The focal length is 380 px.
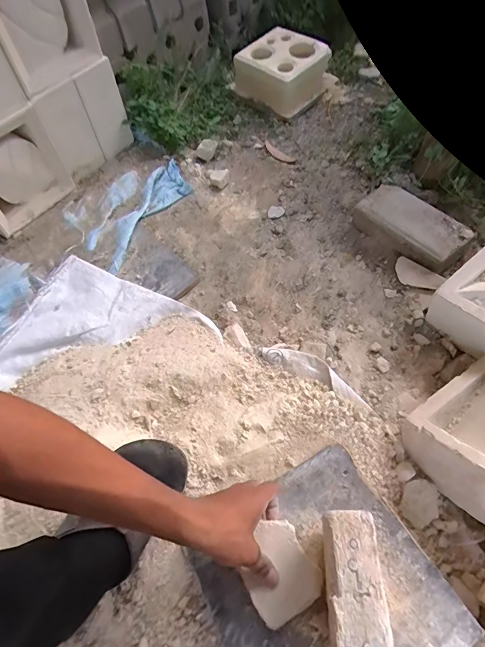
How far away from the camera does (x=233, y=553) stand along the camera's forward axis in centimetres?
37.4

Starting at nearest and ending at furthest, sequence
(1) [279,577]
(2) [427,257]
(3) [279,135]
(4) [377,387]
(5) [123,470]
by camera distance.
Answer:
(5) [123,470] < (1) [279,577] < (4) [377,387] < (2) [427,257] < (3) [279,135]

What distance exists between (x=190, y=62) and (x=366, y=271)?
86.2 cm

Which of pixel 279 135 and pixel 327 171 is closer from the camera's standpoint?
pixel 327 171

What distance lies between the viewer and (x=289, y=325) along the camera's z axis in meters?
0.698

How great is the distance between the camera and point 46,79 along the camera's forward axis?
0.783 metres

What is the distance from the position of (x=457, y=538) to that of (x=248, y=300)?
1.618ft

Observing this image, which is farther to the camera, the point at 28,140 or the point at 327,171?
the point at 327,171

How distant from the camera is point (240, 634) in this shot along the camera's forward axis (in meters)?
0.413

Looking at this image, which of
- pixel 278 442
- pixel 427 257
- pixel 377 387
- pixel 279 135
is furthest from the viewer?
pixel 279 135

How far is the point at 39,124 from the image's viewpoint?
2.642 feet

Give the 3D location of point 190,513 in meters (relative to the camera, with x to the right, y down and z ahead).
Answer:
(-0.048, 0.175, 0.348)

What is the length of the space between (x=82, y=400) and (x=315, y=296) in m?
0.456

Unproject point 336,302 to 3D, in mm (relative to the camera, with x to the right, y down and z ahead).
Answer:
(178, -39, 713)

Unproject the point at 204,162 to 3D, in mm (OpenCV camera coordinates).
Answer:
(-101, -424, 993)

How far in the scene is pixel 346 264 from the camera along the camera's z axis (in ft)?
2.522

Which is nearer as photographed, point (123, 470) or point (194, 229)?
point (123, 470)

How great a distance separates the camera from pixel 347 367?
0.635 metres

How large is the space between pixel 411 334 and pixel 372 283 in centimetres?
12.6

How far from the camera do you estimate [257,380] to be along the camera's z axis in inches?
24.06

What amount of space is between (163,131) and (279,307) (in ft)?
1.948

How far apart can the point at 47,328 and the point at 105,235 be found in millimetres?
247

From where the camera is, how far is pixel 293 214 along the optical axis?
0.859 meters
